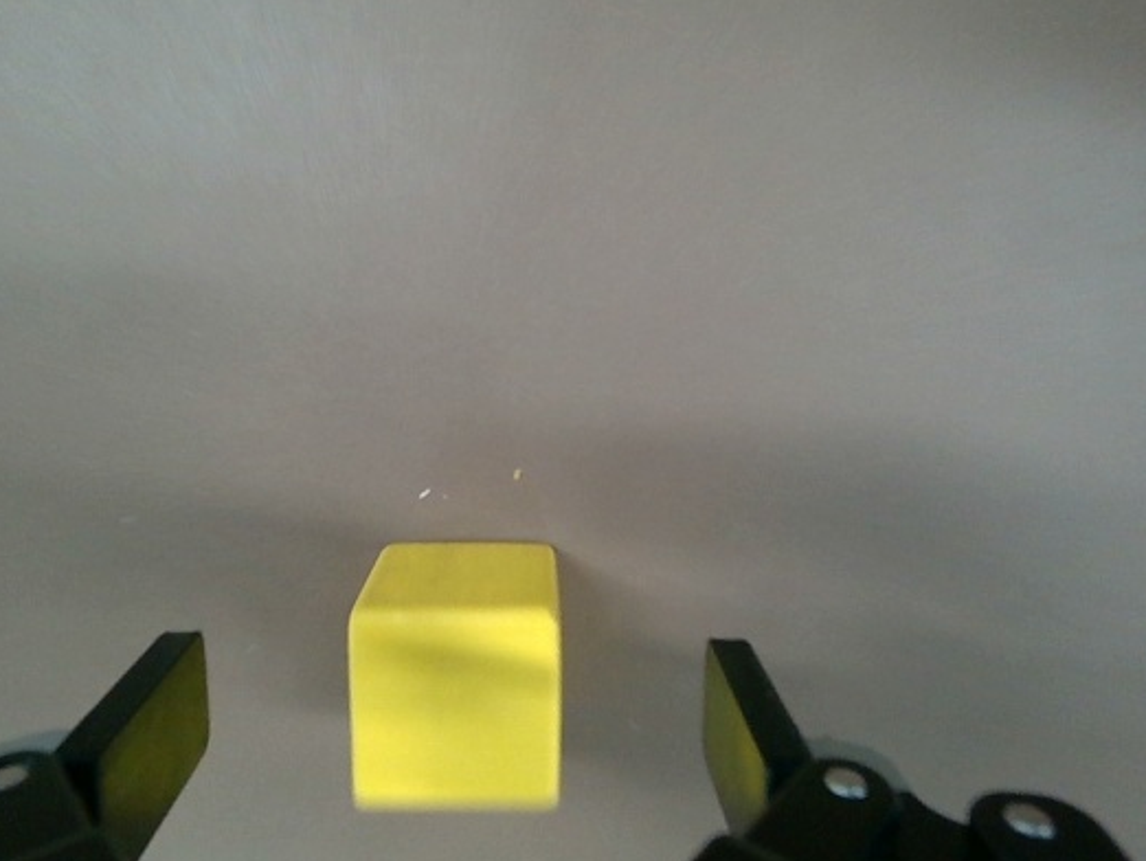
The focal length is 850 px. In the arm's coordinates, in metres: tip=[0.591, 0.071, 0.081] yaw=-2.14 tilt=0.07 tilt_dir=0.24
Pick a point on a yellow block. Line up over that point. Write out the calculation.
Yellow block: pixel (457, 675)
Where the gripper would land: (485, 573)
Error right in the picture ≈ -0.006 m
Error up in the picture ≈ -0.019 m
Picture right, in the arm's axes = (cos(yaw), sin(yaw)) = (cos(-2.14), sin(-2.14)) = (-0.539, -0.842)
Picture up, in the arm's axes = (-sin(yaw), cos(yaw)) = (0.842, -0.539)
Move = error right · picture right + error up · picture up = -0.006 · (-0.539, -0.842) + (-0.019) · (0.842, -0.539) = (-0.013, 0.015) m
New position = tip + move = (0.591, 0.071) + (-0.013, 0.015) = (0.578, 0.086) m
Distance to move = √((-0.013)² + 0.015²) = 0.01985 m
Lined up before moving (within 0.02 m)? 0.01985 < 0.02, so yes
